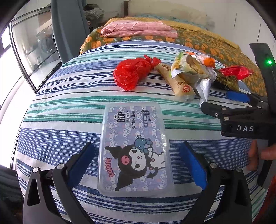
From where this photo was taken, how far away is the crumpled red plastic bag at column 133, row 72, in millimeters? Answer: 155mm
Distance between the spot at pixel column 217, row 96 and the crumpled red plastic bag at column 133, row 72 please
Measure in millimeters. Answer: 172mm
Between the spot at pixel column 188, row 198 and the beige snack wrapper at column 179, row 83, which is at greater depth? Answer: the beige snack wrapper at column 179, row 83
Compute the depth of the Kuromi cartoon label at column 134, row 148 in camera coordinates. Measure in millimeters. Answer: 81mm
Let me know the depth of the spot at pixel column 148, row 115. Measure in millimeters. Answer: 100mm
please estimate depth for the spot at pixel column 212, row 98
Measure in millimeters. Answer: 163mm
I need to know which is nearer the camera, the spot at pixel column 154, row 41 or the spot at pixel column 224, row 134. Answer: the spot at pixel column 224, row 134
